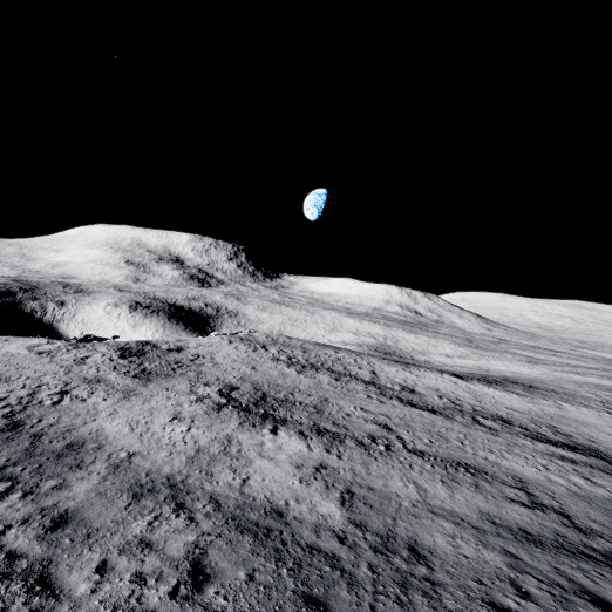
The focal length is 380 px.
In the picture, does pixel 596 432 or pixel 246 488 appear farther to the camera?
pixel 596 432

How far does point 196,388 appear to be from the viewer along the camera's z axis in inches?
998

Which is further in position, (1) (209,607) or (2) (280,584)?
(2) (280,584)

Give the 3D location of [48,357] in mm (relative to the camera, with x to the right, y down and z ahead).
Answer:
(-19959, 4109, 27968)

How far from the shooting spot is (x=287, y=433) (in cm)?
1846

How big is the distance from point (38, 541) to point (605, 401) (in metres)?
56.7

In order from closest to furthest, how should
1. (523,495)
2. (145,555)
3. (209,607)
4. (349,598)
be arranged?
1. (209,607)
2. (349,598)
3. (145,555)
4. (523,495)

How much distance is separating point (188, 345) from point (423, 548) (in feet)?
116

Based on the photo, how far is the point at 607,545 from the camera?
11661mm

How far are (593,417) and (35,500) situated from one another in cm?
4322

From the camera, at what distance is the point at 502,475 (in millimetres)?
17030

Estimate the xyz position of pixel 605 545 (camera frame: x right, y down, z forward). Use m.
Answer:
(9.32, 7.56, 11.65)

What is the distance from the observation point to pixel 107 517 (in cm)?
926

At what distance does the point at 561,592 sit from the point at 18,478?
14.8m

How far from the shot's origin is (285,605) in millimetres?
6720

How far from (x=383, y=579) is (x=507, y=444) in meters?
17.5

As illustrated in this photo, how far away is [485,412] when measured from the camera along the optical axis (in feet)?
103

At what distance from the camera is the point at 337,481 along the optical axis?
13.8 meters

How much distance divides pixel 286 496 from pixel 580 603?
7.80m

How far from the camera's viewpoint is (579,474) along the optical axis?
61.8 feet

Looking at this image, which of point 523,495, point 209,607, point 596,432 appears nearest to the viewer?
point 209,607

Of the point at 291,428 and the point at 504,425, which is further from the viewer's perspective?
the point at 504,425

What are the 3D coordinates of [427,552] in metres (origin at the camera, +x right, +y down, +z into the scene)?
(3.22, 6.65, 9.75)
